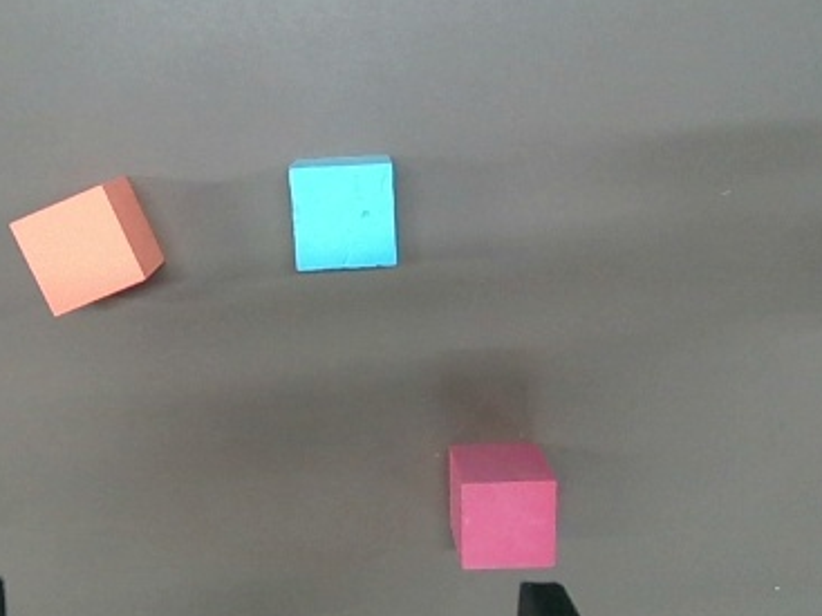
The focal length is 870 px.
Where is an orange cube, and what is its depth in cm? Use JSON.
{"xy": [92, 247], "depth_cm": 49.8}
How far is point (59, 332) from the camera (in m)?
0.57
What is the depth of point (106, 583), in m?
0.61
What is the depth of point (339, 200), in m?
0.49
